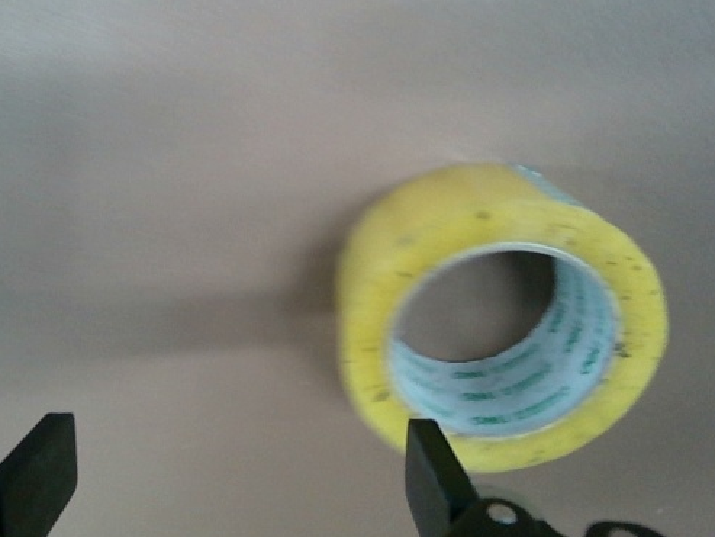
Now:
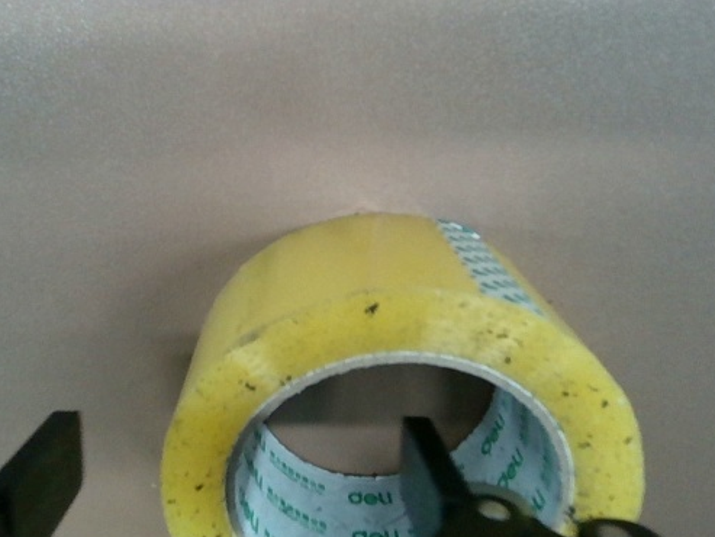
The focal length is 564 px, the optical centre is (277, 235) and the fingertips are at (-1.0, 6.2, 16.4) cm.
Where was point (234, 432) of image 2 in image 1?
[397, 307]
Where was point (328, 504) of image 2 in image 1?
[441, 378]
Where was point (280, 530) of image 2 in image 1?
[416, 388]
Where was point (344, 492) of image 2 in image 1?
[450, 372]
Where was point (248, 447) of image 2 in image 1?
[399, 325]
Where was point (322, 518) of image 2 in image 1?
[439, 386]
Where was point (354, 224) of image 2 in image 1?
[453, 169]
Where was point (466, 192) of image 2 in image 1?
[527, 142]
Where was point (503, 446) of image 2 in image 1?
[567, 322]
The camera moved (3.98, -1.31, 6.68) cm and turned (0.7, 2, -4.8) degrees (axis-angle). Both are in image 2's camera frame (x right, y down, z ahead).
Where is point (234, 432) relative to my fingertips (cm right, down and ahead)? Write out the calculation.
Same point in image 1: (397, 307)
Lens distortion: small
Corrected for the turn = (397, 307) rotated by (-0.7, -2, 4.8) degrees = (370, 322)
Shift in x = 370 - 234 = 136 px
Pixels from centre = 370 - 277 = 93 px
Depth = (focal length × move right - pixels from centre × move ahead) / shift = (564 × 3.98 - 93 × 6.68) / 136 = (2244.72 - 621.24) / 136 = 1623.48 / 136 = 11.9 cm
Right of the camera = (x - centre x) × depth / focal length = (234 - 277) × 11.9 / 564 = -0.9 cm
Down from the camera = (y - centre y) × depth / focal length = (432 - 235) × 11.9 / 564 = 4.2 cm
From the fingertips = (right, down, depth) - fingertips = (-0.9, 4.2, 11.9) - (-1.0, 6.2, 16.4) = (0.1, -2.0, -4.5) cm
Between the fingers? no
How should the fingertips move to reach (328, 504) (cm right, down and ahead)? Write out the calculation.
Same point in image 1: (441, 378)
Lens distortion: small
Corrected for the turn = (441, 378) rotated by (-0.7, -2, 4.8) degrees = (408, 396)
Shift in y = 396 - 504 = -108 px
Pixels from centre = 396 - 235 = 161 px
Depth = (focal length × move down - pixels from centre × move ahead) / shift = (564 × (-1.31) - 161 × 6.68) / (-108) = (-738.84 - 1075.48) / (-108) = -1814.32 / (-108) = 16.8 cm
Right of the camera = (x - centre x) × depth / focal length = (328 - 277) × 16.8 / 564 = 1.5 cm
Down from the camera = (y - centre y) × depth / focal length = (504 - 235) × 16.8 / 564 = 8.0 cm
From the fingertips = (right, down, depth) - fingertips = (1.5, 8.0, 16.8) - (-1.0, 6.2, 16.4) = (2.5, 1.8, 0.4) cm
Between the fingers? no
